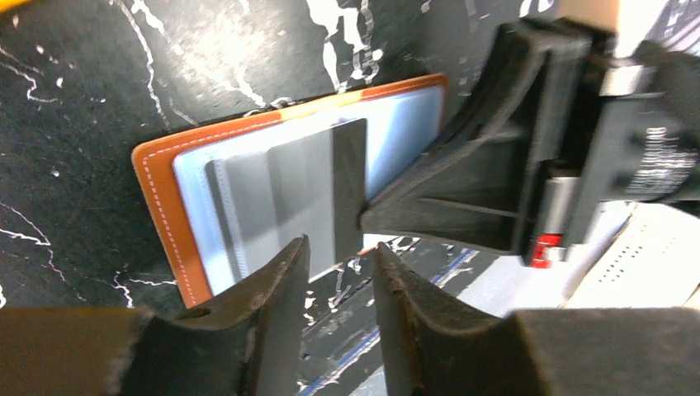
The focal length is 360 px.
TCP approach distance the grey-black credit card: 26 millimetres
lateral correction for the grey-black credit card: left
